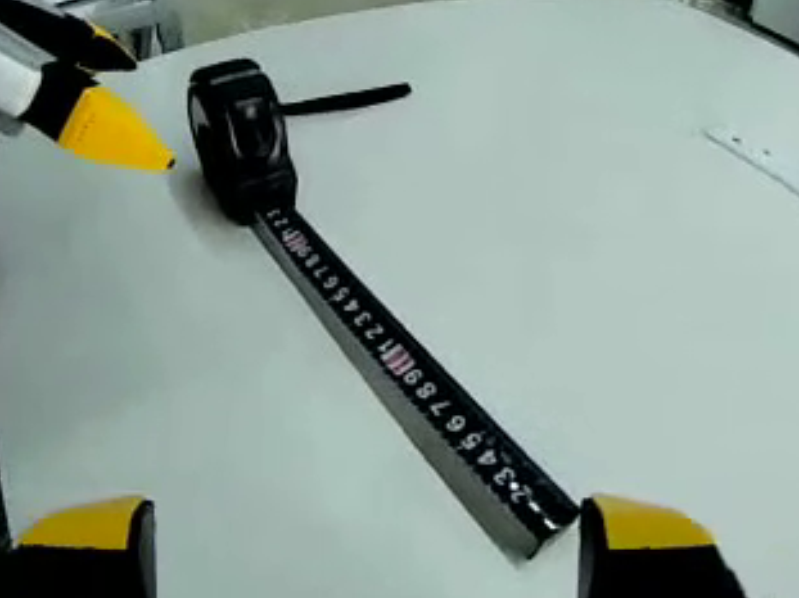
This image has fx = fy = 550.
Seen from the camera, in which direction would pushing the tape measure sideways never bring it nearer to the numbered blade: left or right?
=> left
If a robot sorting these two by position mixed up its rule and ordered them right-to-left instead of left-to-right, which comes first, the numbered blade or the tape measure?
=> the numbered blade
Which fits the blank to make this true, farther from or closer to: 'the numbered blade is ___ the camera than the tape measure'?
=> closer to
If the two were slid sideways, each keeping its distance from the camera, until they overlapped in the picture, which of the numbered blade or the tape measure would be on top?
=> the numbered blade
